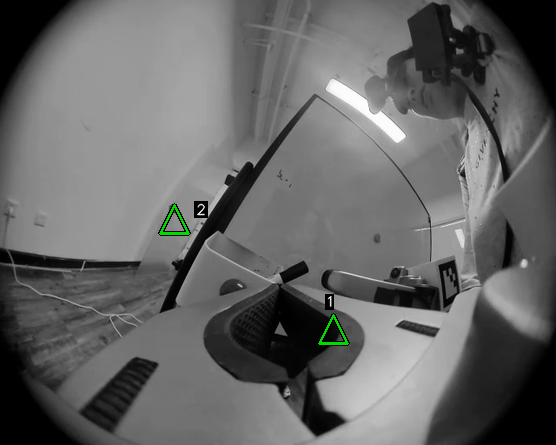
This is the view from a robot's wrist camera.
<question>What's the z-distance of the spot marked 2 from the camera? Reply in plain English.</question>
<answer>I'd estimate 66.7 inches.</answer>
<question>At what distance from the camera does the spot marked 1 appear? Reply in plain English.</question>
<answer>Roughly 2.1 inches.</answer>
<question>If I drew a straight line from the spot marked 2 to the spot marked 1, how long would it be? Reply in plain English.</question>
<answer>approx 90.3 inches</answer>
